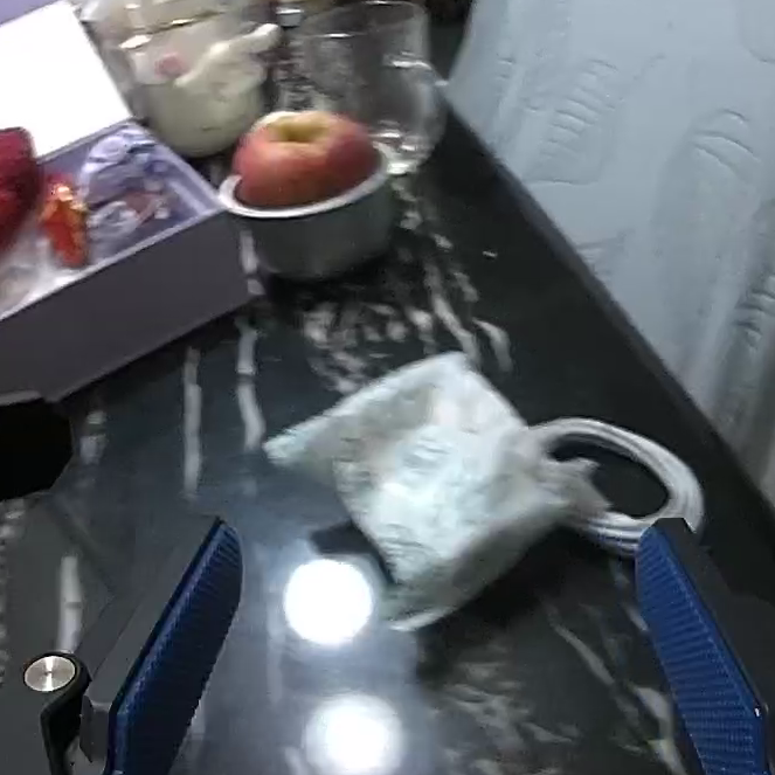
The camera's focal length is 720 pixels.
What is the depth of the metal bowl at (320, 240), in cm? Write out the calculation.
True size ≈ 8.0 cm
Edge pixels: (248, 230), (395, 215)
Size in pixels = √((395 - 248)² + (230 - 215)²) = 148 px
Distance = focal length · true size / size in pixels = 720 · 8.0 / 148 = 38.9 cm
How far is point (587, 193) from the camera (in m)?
0.535
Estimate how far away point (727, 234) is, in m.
0.408
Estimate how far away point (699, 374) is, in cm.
43.0
